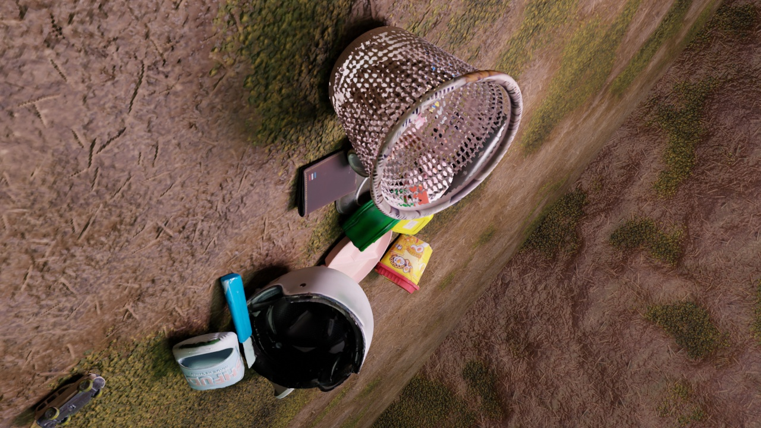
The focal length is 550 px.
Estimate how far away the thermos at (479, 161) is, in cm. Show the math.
Opposite edges: (507, 121), (444, 195)
Actual span across the view ~ 23.0 cm
Span in pixels = sqrt((507 - 444)**2 + (195 - 121)**2) = 97 px
Depth = focal length * actual span / span in pixels = 550 * 23.0 / 97 = 130.4 cm
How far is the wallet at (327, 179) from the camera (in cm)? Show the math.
Opposite edges: (298, 204), (357, 176)
Actual span across the view ~ 10.7 cm
Span in pixels = sqrt((357 - 298)**2 + (204 - 176)**2) = 65 px
Depth = focal length * actual span / span in pixels = 550 * 10.7 / 65 = 90.5 cm
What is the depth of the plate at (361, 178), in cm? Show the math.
Opposite edges: (354, 151), (339, 213)
Actual span across the view ~ 12.0 cm
Span in pixels = sqrt((354 - 339)**2 + (213 - 151)**2) = 64 px
Depth = focal length * actual span / span in pixels = 550 * 12.0 / 64 = 103.1 cm
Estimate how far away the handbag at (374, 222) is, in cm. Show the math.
Opposite edges: (359, 250), (396, 219)
Actual span across the view ~ 9.3 cm
Span in pixels = sqrt((396 - 359)**2 + (250 - 219)**2) = 48 px
Depth = focal length * actual span / span in pixels = 550 * 9.3 / 48 = 106.6 cm
